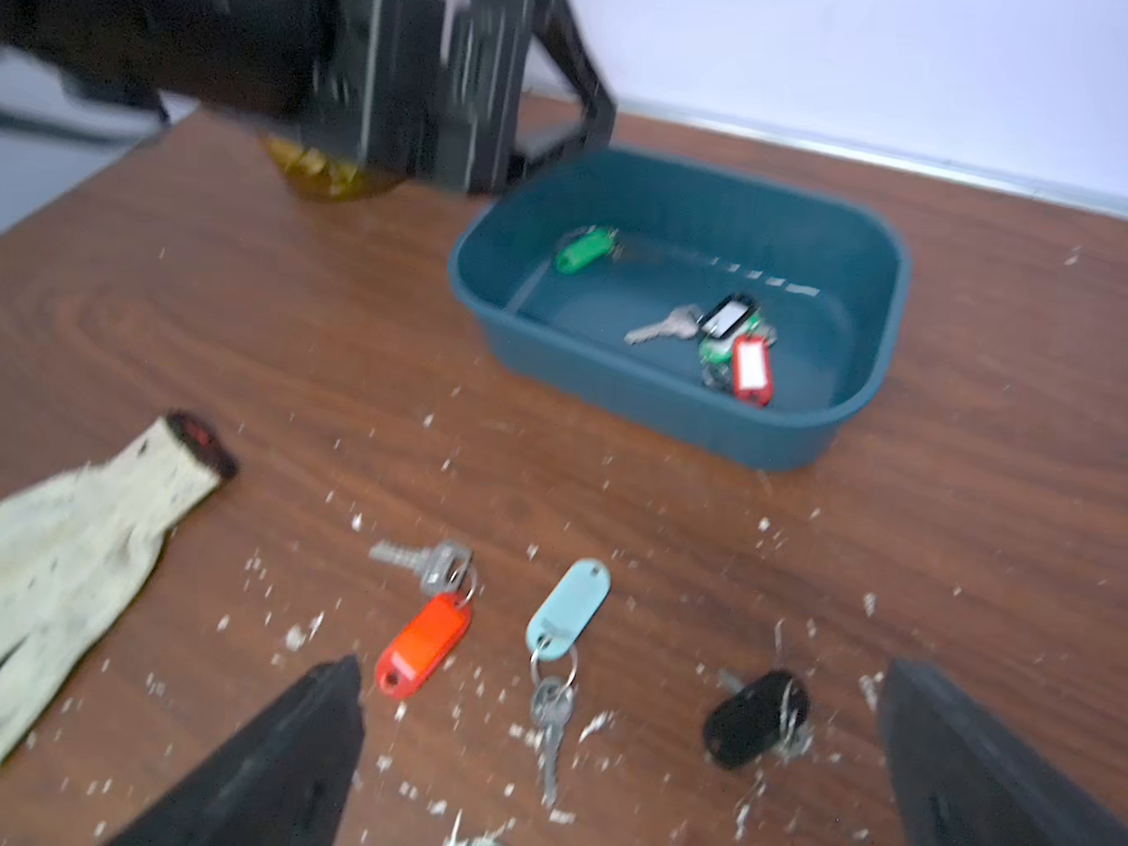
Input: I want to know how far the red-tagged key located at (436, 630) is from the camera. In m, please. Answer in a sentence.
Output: Looking through the camera, the red-tagged key located at (436, 630) is about 0.273 meters away.
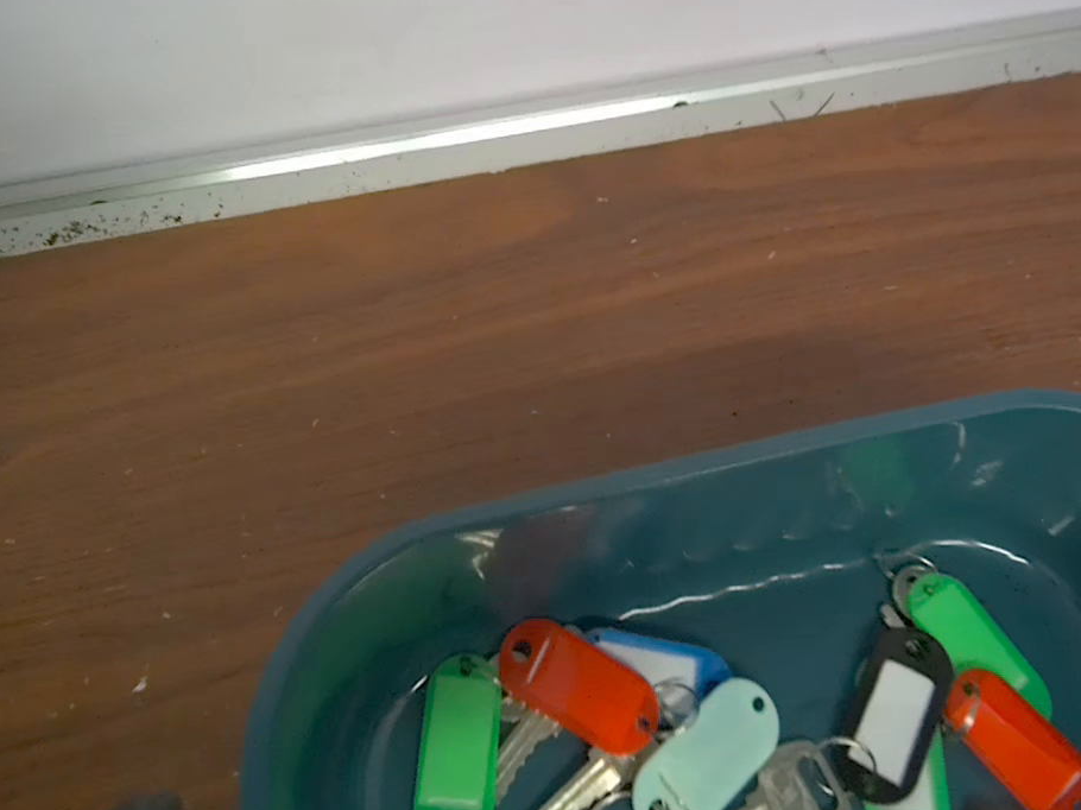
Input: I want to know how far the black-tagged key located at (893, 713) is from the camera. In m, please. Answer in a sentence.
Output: Looking through the camera, the black-tagged key located at (893, 713) is about 0.225 meters away.
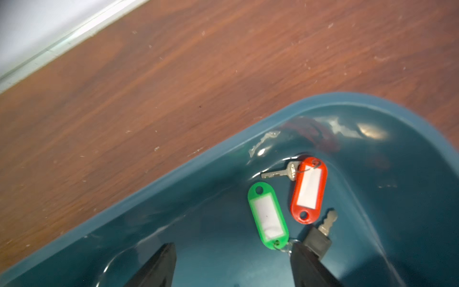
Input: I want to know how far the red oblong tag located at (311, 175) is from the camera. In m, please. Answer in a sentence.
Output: Looking through the camera, the red oblong tag located at (311, 175) is about 0.119 meters away.
